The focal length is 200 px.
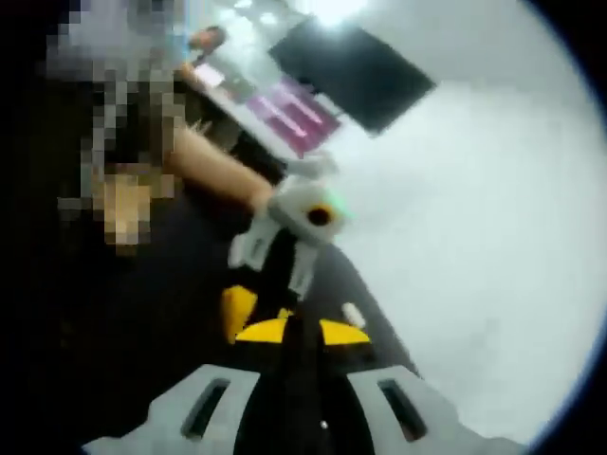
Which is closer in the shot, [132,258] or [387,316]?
[132,258]

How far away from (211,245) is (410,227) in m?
0.757

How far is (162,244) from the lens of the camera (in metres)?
0.153

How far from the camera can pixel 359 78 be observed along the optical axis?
0.581 metres

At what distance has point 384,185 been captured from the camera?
98.3 cm

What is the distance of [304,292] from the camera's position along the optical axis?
205mm

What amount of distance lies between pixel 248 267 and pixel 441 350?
59.2 centimetres

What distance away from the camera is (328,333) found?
0.092 m

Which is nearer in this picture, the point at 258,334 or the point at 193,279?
the point at 258,334

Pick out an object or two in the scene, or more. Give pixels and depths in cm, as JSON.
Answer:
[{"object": "white case", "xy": [353, 314], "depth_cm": 35.9}]

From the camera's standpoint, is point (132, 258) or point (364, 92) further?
point (364, 92)

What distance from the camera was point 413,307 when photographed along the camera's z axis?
558 mm

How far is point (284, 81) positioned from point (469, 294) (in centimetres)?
106.8

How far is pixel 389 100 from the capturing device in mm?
560

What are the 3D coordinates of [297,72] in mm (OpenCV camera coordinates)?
(-27, -676, 668)

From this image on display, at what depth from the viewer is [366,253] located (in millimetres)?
849

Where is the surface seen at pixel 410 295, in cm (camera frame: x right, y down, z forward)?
(36.5, 22.6, 59.1)

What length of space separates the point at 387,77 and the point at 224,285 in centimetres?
82.3
